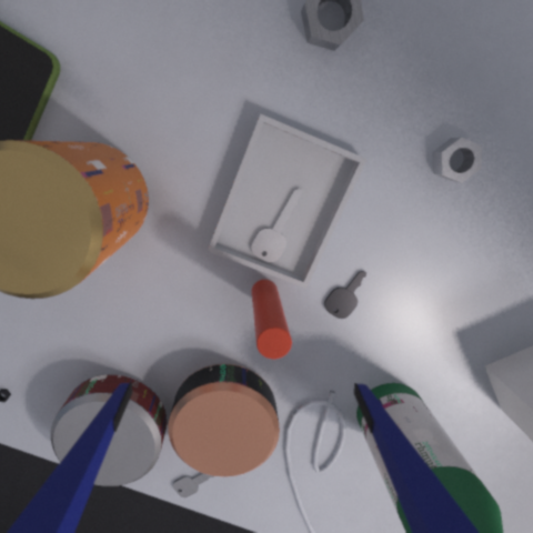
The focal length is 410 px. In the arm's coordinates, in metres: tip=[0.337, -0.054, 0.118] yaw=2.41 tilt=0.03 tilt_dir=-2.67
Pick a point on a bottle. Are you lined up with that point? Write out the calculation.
Bottle: at (435, 456)
Where the gripper would land: (240, 268)
Error right in the picture: about 0.121 m
Error up in the picture: about -0.099 m
Picture right, in the arm's axes = (cos(yaw), sin(yaw)) = (cos(2.41), sin(2.41)) = (-0.744, 0.668)
Picture up, in the arm's axes = (-sin(yaw), cos(yaw)) = (-0.668, -0.744)
Move = error right * picture right + error up * picture up = 0.121 * (-0.744, 0.668) + (-0.099) * (-0.668, -0.744) = (-0.024, 0.154) m
New position = tip + move = (0.337, -0.054) + (-0.024, 0.154) = (0.313, 0.100) m
Distance to move = sqrt((-0.024)^2 + 0.154^2) = 0.156 m
Lined up (within 0.02 m)? 0.156 >= 0.02, so no
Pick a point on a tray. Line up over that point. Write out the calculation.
Tray: at (269, 191)
Where the gripper would land: (240, 268)
Error right in the picture: about 0.020 m
Error up in the picture: about 0.057 m
Picture right, in the arm's axes = (cos(yaw), sin(yaw)) = (cos(2.41), sin(2.41)) = (-0.744, 0.668)
Picture up, in the arm's axes = (-sin(yaw), cos(yaw)) = (-0.668, -0.744)
Move = error right * picture right + error up * picture up = 0.020 * (-0.744, 0.668) + 0.057 * (-0.668, -0.744) = (-0.053, -0.029) m
New position = tip + move = (0.337, -0.054) + (-0.053, -0.029) = (0.284, -0.083) m
Distance to move = sqrt((-0.053)^2 + (-0.029)^2) = 0.060 m
Already lined up (within 0.02 m)? 0.060 >= 0.02, so no
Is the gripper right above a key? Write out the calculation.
Key: at (273, 234)
Where the gripper would land: (240, 268)
Error right in the picture: about 0.024 m
Error up in the picture: about 0.027 m
Picture right, in the arm's axes = (cos(yaw), sin(yaw)) = (cos(2.41), sin(2.41)) = (-0.744, 0.668)
Picture up, in the arm's axes = (-sin(yaw), cos(yaw)) = (-0.668, -0.744)
Move = error right * picture right + error up * picture up = 0.024 * (-0.744, 0.668) + 0.027 * (-0.668, -0.744) = (-0.036, -0.004) m
New position = tip + move = (0.337, -0.054) + (-0.036, -0.004) = (0.301, -0.058) m
Distance to move = sqrt((-0.036)^2 + (-0.004)^2) = 0.036 m
Lined up (within 0.02 m)? 0.036 >= 0.02, so no
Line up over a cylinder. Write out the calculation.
Cylinder: at (270, 320)
Where the gripper would land: (240, 268)
Error right in the picture: about 0.017 m
Error up in the picture: about -0.008 m
Picture right, in the arm's axes = (cos(yaw), sin(yaw)) = (cos(2.41), sin(2.41)) = (-0.744, 0.668)
Picture up, in the arm's axes = (-sin(yaw), cos(yaw)) = (-0.668, -0.744)
Move = error right * picture right + error up * picture up = 0.017 * (-0.744, 0.668) + (-0.008) * (-0.668, -0.744) = (-0.007, 0.017) m
New position = tip + move = (0.337, -0.054) + (-0.007, 0.017) = (0.330, -0.037) m
Distance to move = sqrt((-0.007)^2 + 0.017^2) = 0.018 m
Already lined up (within 0.02 m)? 0.018 < 0.02, so yes
